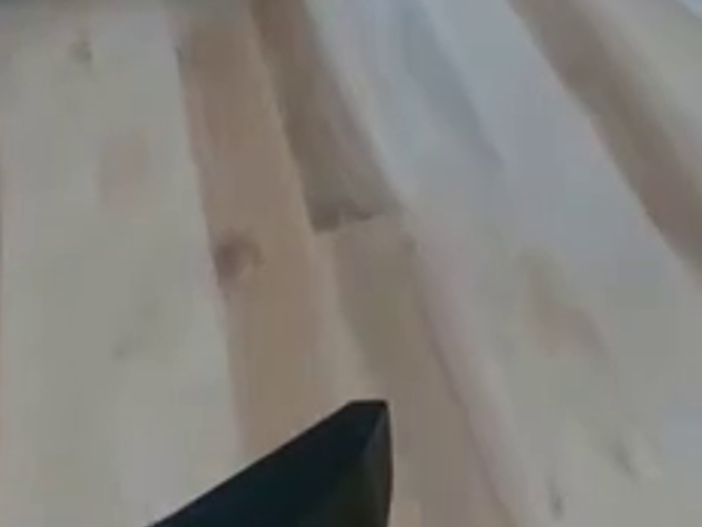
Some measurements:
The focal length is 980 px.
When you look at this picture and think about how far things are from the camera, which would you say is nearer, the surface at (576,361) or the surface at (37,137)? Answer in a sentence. Out of the surface at (576,361) and the surface at (37,137), closest to the camera is the surface at (576,361).
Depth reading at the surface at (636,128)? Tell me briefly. The surface at (636,128) sits 43.3cm from the camera.
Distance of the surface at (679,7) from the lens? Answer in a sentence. Looking through the camera, the surface at (679,7) is about 49.3cm away.
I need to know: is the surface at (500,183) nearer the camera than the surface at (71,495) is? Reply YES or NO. NO
